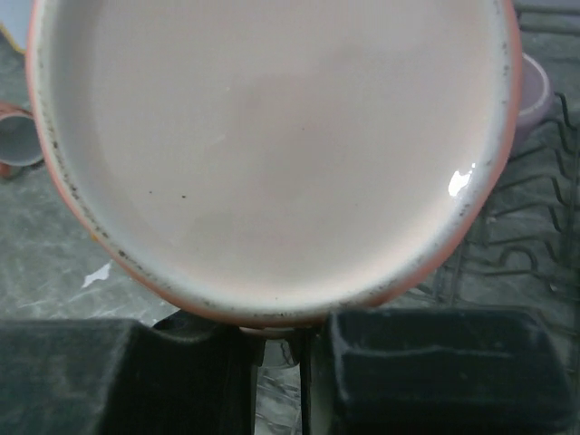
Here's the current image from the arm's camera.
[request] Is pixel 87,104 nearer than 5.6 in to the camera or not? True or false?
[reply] True.
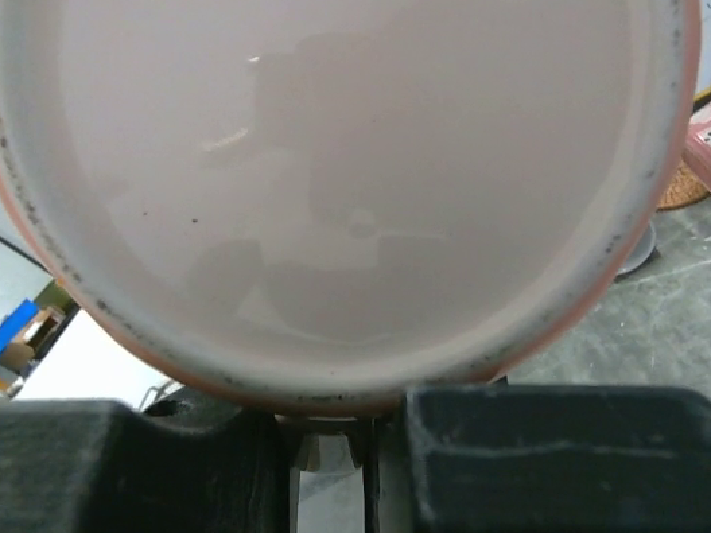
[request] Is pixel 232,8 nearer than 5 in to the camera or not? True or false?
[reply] True.
